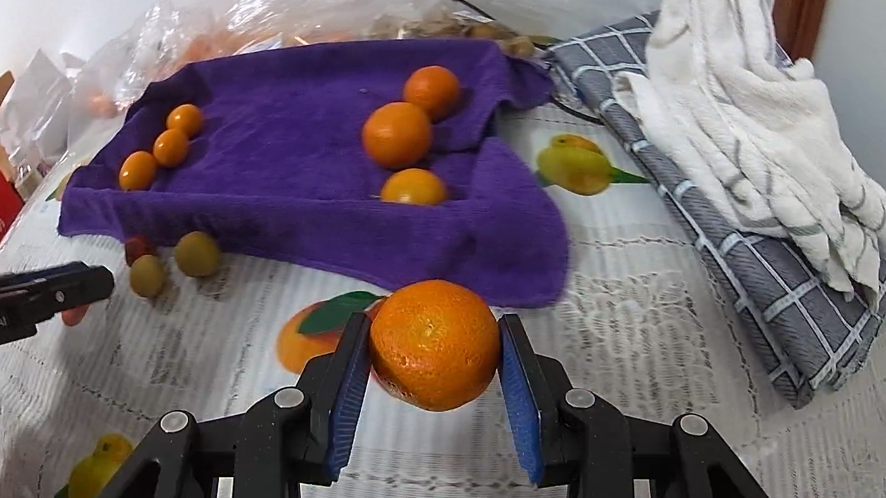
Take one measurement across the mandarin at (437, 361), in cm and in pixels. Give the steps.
Real size ≈ 3.7 cm
Opposite edges: (424, 281), (446, 411)
Apparent size = √((446 - 424)² + (411 - 281)²) = 132 px
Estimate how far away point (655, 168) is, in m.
0.202
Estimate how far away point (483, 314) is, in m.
0.106
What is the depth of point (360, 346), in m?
0.096
